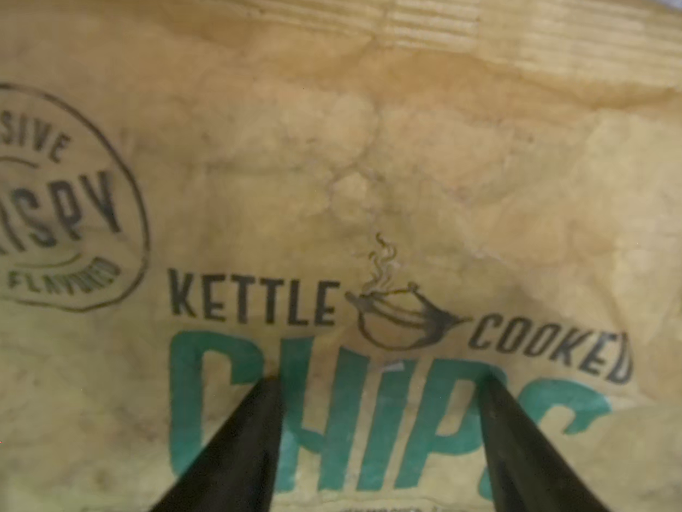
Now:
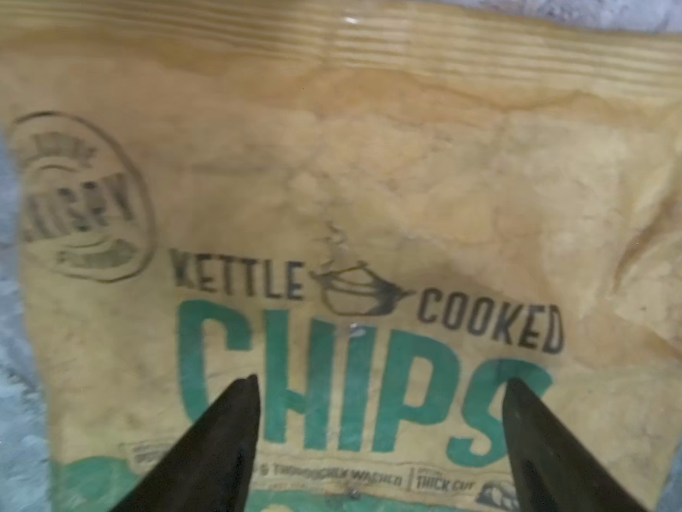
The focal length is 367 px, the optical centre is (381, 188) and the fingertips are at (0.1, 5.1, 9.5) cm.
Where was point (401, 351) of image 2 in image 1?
[442, 379]
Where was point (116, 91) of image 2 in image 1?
[101, 61]
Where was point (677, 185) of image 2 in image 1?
out of view
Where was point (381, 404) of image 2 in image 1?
[411, 439]
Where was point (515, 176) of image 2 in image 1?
[596, 185]
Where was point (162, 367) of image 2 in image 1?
[147, 409]
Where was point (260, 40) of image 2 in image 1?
[295, 6]
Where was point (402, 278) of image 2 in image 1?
[459, 305]
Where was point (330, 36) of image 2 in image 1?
[386, 6]
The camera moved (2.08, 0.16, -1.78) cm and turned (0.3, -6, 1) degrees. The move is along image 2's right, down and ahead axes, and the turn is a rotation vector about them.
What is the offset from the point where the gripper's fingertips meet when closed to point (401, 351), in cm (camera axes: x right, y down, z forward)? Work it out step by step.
Match in image 1: (442, 379)
Lens distortion: small
With the camera's turn undone = (442, 379) rotated by (-0.3, 6, -1) degrees = (486, 385)
Parallax in x = 486 - 401 = 85 px
Pixels from centre = 486 - 381 = 105 px
Depth = (focal length * move right - pixels from centre * move ahead) / parallax = (367 * 2.08 - 105 * (-1.78)) / 85 = (763.36 - (-186.9)) / 85 = 950.26 / 85 = 11.2 cm
Right of the camera ≈ 0.6 cm
Down from the camera ≈ 4.6 cm
Offset = (right, down, depth) - fingertips = (0.6, 4.6, 11.2) - (0.1, 5.1, 9.5) = (0.5, -0.5, 1.7) cm
Would the fingertips close on that exact spot? no
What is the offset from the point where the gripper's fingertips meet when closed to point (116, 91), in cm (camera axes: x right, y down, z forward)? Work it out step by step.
Match in image 1: (101, 61)
Lens distortion: small
With the camera's turn undone = (101, 61) rotated by (-0.3, 6, -1) degrees = (156, 76)
Parallax in x = 156 - 116 = 40 px
Pixels from centre = 156 - 381 = -225 px
Depth = (focal length * move right - pixels from centre * move ahead) / parallax = (367 * 2.08 - (-225) * (-1.78)) / 40 = (763.36 - 400.5) / 40 = 362.86 / 40 = 9.1 cm
Right of the camera ≈ -6.5 cm
Down from the camera ≈ -2.2 cm
Offset = (right, down, depth) - fingertips = (-6.5, -2.2, 9.1) - (0.1, 5.1, 9.5) = (-6.6, -7.3, -0.4) cm
Would the fingertips close on that exact spot? no
